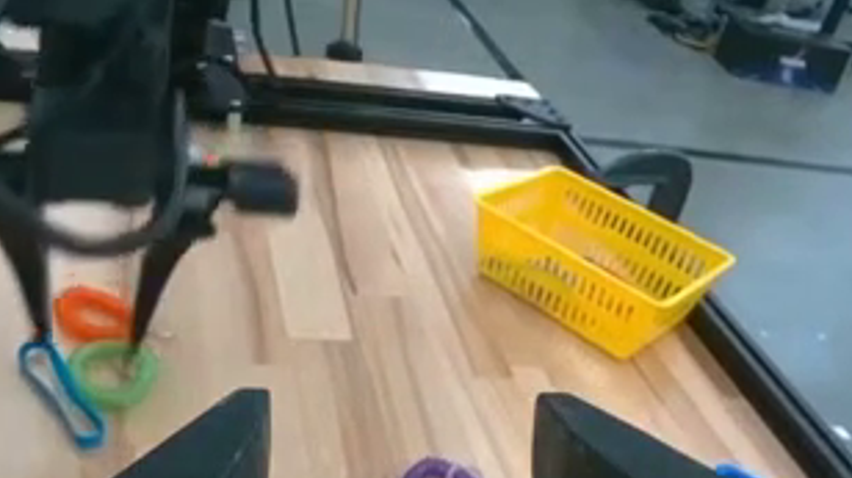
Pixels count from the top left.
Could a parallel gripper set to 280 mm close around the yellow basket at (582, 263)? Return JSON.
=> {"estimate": true}
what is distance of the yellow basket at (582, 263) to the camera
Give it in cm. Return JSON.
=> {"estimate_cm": 57.1}
